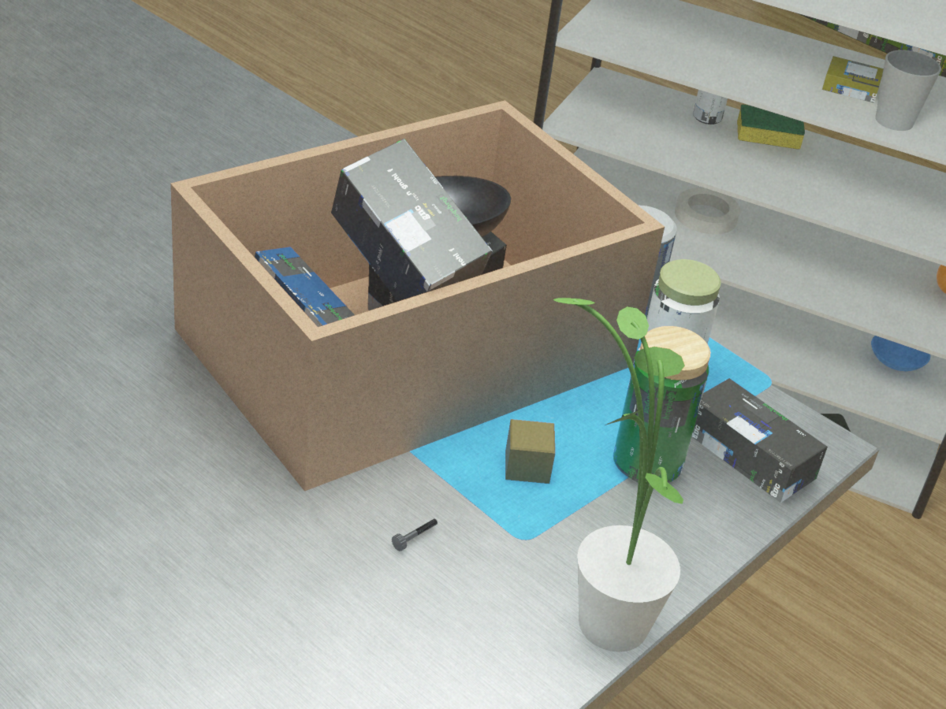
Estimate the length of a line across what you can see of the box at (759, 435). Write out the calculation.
True size ≈ 6.7 cm
Edges: (736, 469), (777, 411)
Apparent size = √((777 - 736)² + (469 - 411)²) = 71 px
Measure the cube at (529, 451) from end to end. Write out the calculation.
True size ≈ 5.5 cm
Edges: (527, 481), (533, 421)
Apparent size = √((533 - 527)² + (481 - 421)²) = 60 px
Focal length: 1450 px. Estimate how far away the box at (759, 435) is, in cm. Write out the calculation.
Depth = focal length × true size / apparent size = 1450 × 6.7 / 71 = 136.8 cm
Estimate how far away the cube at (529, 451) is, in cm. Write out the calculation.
Depth = focal length × true size / apparent size = 1450 × 5.5 / 60 = 132.9 cm
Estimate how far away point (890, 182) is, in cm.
246.7
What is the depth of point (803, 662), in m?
2.287
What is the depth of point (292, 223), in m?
1.427
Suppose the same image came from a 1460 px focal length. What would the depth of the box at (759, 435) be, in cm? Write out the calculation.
Depth = focal length × true size / apparent size = 1460 × 6.7 / 71 = 137.8 cm
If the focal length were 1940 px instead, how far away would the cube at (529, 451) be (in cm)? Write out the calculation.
Depth = focal length × true size / apparent size = 1940 × 5.5 / 60 = 177.8 cm
